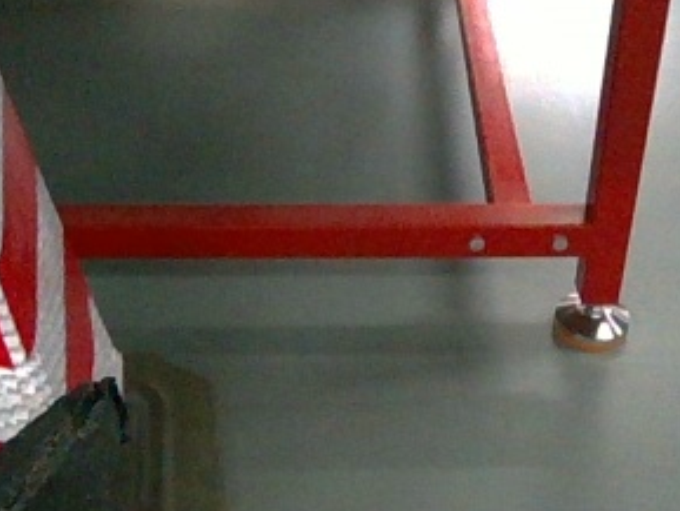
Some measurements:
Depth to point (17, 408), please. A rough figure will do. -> 58cm.
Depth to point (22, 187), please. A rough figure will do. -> 61cm.
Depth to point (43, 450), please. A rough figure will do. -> 9cm.
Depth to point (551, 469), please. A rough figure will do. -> 83cm.
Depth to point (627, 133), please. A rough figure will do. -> 84cm.
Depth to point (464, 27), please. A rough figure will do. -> 135cm.
